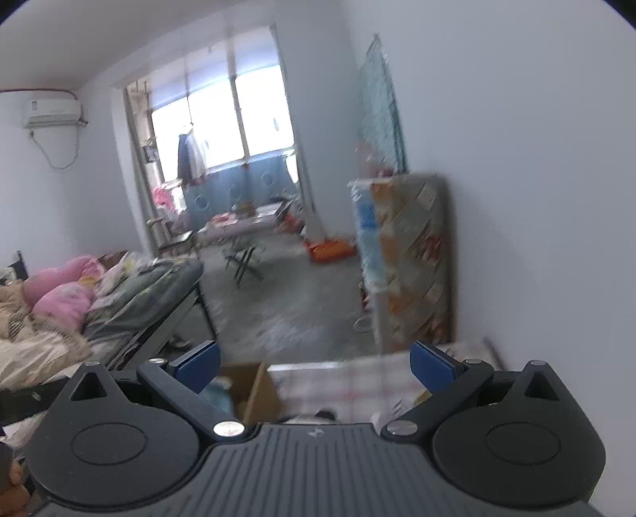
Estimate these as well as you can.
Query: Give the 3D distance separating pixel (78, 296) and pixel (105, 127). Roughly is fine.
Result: 2.6 meters
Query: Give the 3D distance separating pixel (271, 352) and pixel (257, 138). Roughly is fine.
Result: 3.1 meters
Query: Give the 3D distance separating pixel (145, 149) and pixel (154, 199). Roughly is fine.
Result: 0.7 meters
